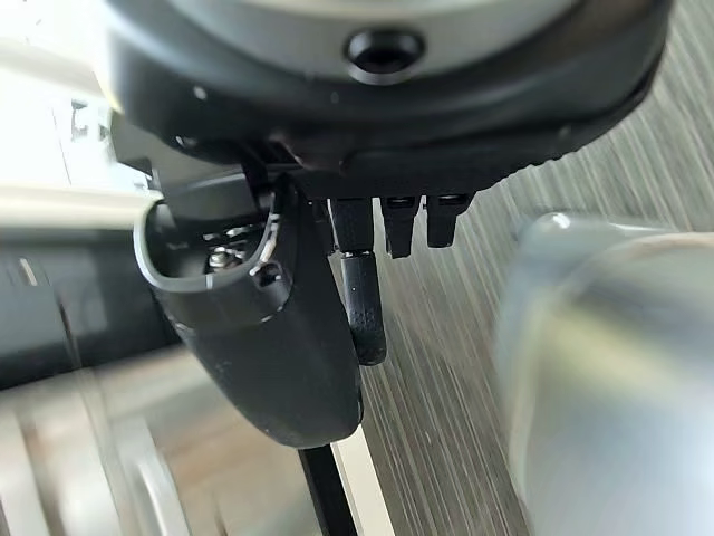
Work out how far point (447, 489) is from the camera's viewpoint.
About 671 mm.

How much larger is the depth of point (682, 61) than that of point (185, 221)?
About 392 mm.

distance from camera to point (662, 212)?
About 475 mm.

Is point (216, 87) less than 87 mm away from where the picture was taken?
Yes.

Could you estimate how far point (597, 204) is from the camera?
About 509 mm.

